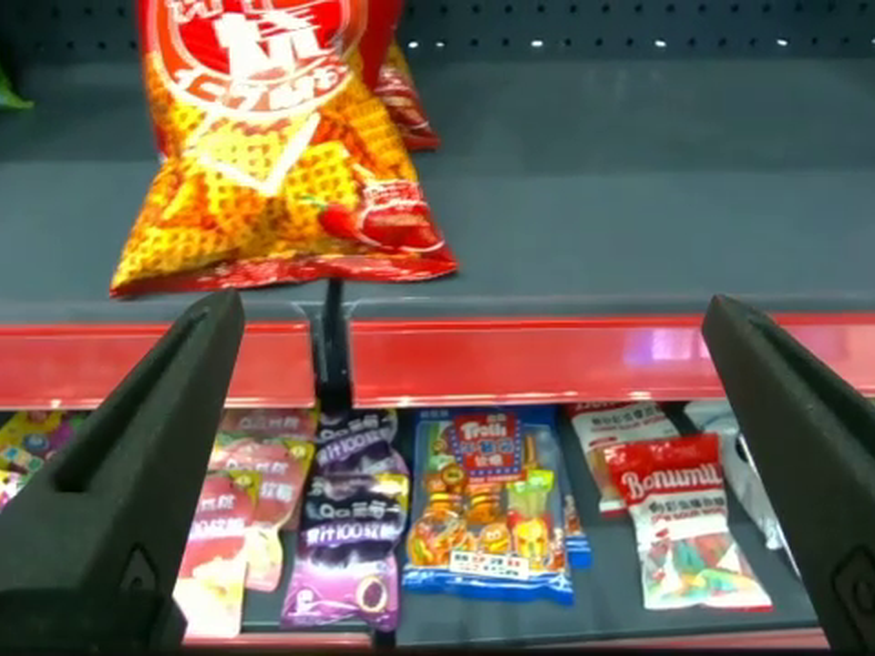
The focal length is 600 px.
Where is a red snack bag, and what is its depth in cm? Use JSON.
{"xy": [662, 471], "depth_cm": 53.6}
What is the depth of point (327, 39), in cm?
21.3
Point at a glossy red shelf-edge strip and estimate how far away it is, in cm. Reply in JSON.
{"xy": [456, 361], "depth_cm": 22.5}
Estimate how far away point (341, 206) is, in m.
0.215
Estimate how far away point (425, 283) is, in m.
0.235
